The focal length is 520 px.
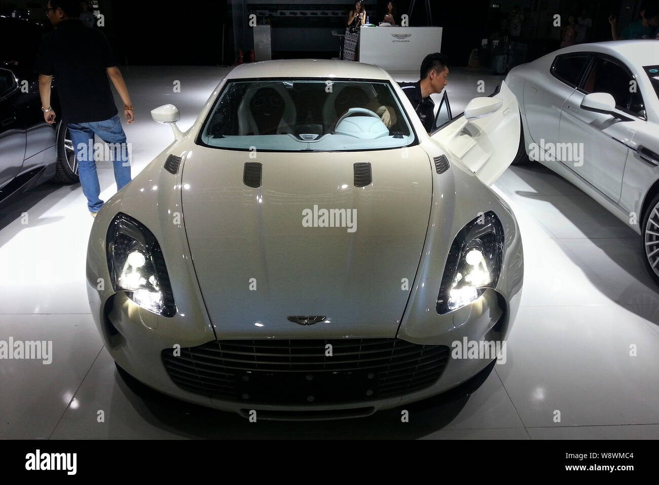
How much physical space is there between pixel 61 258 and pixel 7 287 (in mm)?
381

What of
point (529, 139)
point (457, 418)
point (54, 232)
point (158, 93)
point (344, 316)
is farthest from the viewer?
point (158, 93)

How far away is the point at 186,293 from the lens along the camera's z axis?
1615mm

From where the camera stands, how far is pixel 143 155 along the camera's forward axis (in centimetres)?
528

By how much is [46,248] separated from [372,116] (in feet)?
7.19

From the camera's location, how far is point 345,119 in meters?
2.59

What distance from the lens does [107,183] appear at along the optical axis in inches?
175

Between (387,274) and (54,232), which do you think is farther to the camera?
(54,232)

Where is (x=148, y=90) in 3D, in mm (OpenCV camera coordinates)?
(-3391, -2850, 9734)

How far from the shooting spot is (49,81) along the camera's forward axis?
3.39 meters

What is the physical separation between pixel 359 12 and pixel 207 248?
11957 mm

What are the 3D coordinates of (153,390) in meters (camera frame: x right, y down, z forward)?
(-0.57, 0.48, 1.68)

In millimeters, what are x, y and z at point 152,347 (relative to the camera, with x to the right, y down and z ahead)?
(-543, 322, 1595)

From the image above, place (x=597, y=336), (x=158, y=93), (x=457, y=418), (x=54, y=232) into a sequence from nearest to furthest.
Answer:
1. (x=457, y=418)
2. (x=597, y=336)
3. (x=54, y=232)
4. (x=158, y=93)

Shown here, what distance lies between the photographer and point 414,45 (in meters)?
12.5

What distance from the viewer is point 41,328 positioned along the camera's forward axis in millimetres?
2459

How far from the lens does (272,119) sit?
9.05 feet

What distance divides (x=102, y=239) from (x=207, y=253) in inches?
17.0

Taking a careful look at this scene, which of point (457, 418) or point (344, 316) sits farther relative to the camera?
point (457, 418)

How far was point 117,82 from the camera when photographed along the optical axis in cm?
352

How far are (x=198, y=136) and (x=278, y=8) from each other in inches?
647

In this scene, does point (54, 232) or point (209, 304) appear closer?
point (209, 304)

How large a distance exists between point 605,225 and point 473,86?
291 inches
